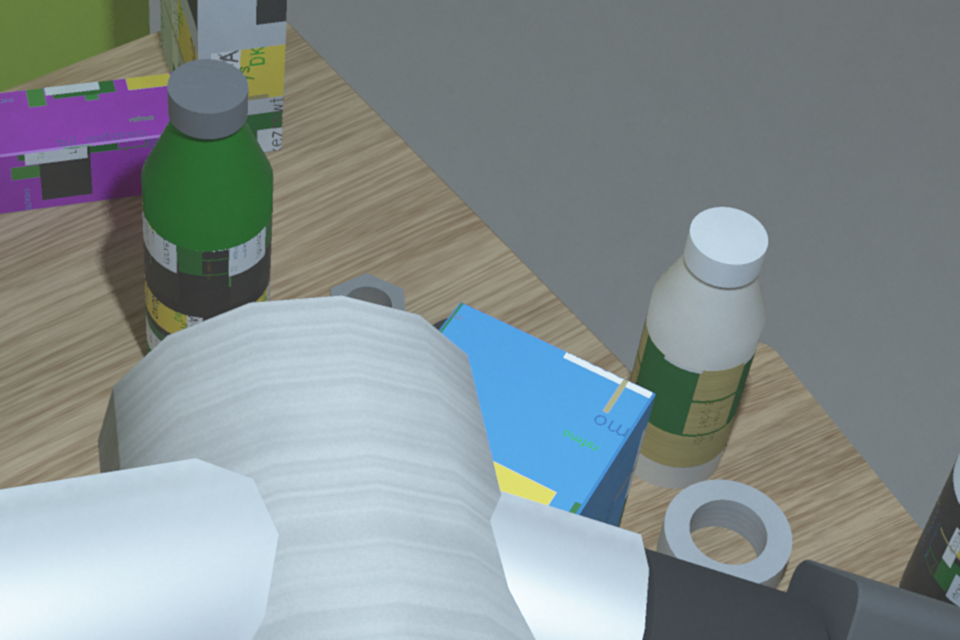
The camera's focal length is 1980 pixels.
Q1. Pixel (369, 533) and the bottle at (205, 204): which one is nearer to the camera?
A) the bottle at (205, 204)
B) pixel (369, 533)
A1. B

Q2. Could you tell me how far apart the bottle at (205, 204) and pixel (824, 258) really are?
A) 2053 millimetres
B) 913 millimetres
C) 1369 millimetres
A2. C

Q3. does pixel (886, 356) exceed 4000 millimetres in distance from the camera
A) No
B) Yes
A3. A

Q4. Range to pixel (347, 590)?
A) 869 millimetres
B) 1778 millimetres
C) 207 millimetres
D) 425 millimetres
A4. D

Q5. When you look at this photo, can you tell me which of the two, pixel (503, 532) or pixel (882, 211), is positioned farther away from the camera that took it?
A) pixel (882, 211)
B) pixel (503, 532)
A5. A

